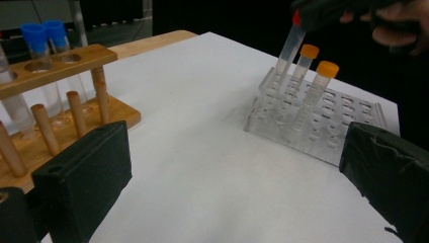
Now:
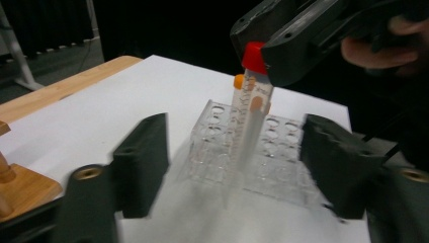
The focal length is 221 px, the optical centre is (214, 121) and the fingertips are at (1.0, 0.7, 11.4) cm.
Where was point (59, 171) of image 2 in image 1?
[139, 105]
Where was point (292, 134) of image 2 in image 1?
[348, 105]
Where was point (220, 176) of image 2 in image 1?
[274, 133]
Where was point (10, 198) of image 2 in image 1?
[108, 115]
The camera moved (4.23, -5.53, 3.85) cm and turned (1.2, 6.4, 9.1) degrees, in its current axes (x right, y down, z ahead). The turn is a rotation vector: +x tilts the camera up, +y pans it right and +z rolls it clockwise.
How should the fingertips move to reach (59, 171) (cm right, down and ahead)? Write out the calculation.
In image 1: (139, 105)
Lens distortion: small
With the camera's turn undone = (139, 105) rotated by (-1.2, -6.4, -9.1) degrees = (109, 124)
Shift in x = 109 - 59 = 50 px
Pixels from centre = 109 - 214 = -105 px
Depth = (focal length * move right - pixels from centre * move ahead) / shift = (221 * 4.23 - (-105) * 3.85) / 50 = (934.83 - (-404.25)) / 50 = 1339.08 / 50 = 26.8 cm
Right of the camera ≈ -19.1 cm
Down from the camera ≈ 6.1 cm
Offset = (right, down, depth) - fingertips = (-19.1, 6.1, 26.8) - (1.0, 0.7, 11.4) = (-20.1, 5.4, 15.4) cm
Would closing now pinch that exact spot? no
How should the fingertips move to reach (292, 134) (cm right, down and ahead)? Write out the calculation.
In image 1: (348, 105)
Lens distortion: small
With the camera's turn undone = (348, 105) rotated by (-1.2, -6.4, -9.1) degrees = (313, 93)
Shift in y = 93 - 134 = -41 px
Pixels from centre = 93 - 121 = -28 px
Depth = (focal length * move down - pixels from centre * move ahead) / shift = (221 * (-5.53) - (-28) * 3.85) / (-41) = (-1222.13 - (-107.8)) / (-41) = -1114.33 / (-41) = 27.2 cm
Right of the camera ≈ 9.7 cm
Down from the camera ≈ 1.5 cm
Offset = (right, down, depth) - fingertips = (9.7, 1.5, 27.2) - (1.0, 0.7, 11.4) = (8.7, 0.8, 15.8) cm
Would closing now pinch that exact spot? no
